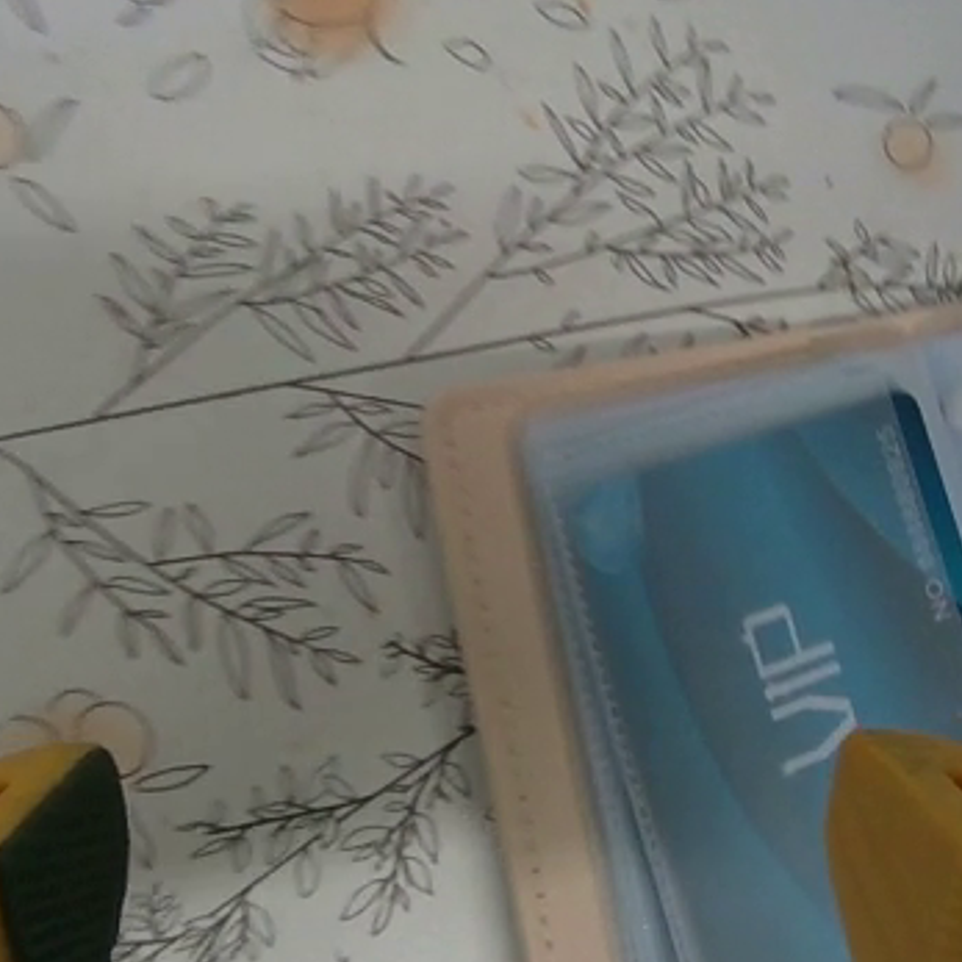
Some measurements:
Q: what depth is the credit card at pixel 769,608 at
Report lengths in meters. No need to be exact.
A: roughly 0.14 m
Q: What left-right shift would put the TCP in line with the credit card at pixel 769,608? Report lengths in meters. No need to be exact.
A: right by 0.04 m
